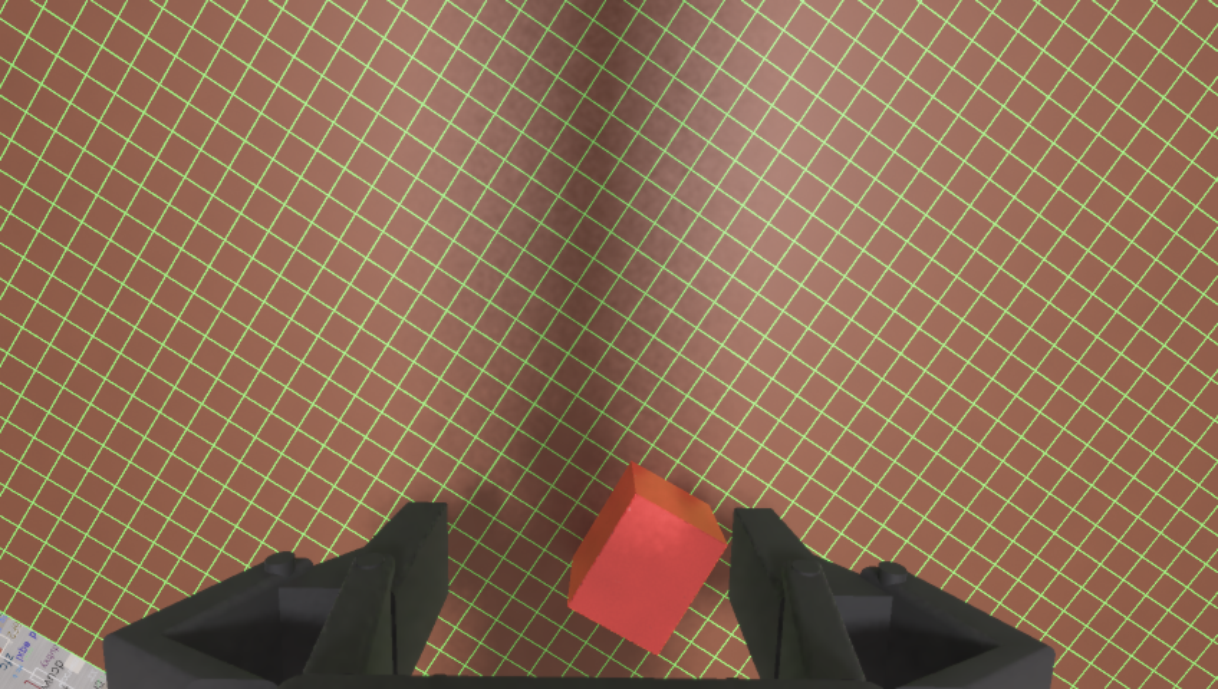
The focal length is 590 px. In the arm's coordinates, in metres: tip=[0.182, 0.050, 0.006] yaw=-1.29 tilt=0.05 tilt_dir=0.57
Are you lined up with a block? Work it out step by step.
Block: at (644, 559)
Where the gripper would land: (595, 450)
Offset right in the picture: about 0.016 m
Offset up in the picture: about -0.023 m
Picture right, in the arm's axes = (cos(yaw), sin(yaw)) = (cos(-1.29), sin(-1.29)) = (0.277, -0.961)
Picture up, in the arm's axes = (-sin(yaw), cos(yaw)) = (0.961, 0.277)
Move = offset right * picture right + offset up * picture up = 0.016 * (0.277, -0.961) + (-0.023) * (0.961, 0.277) = (-0.018, -0.022) m
New position = tip + move = (0.182, 0.050) + (-0.018, -0.022) = (0.164, 0.028) m
Distance to move = sqrt((-0.018)^2 + (-0.022)^2) = 0.028 m
Lined up (within 0.02 m)? 0.028 >= 0.02, so no
